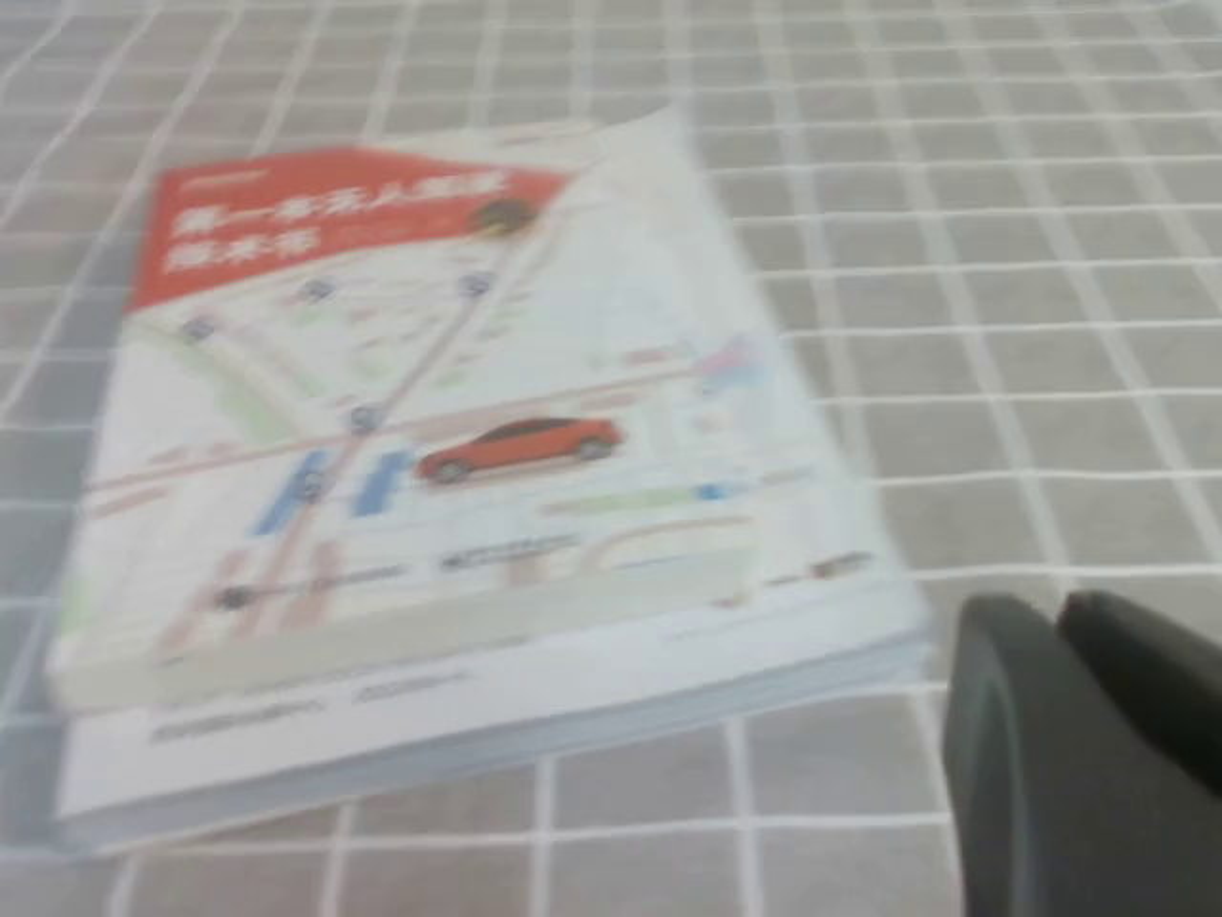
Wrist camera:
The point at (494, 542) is 3.5 cm above the table.
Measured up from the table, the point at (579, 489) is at 3.5 cm.
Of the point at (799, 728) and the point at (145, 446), the point at (799, 728) is lower.
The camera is 25.1 cm above the table.
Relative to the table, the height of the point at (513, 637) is 1.8 cm.
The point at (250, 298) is 3.4 cm above the table.
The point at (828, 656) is 1.7 cm above the table.
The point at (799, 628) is 1.9 cm above the table.
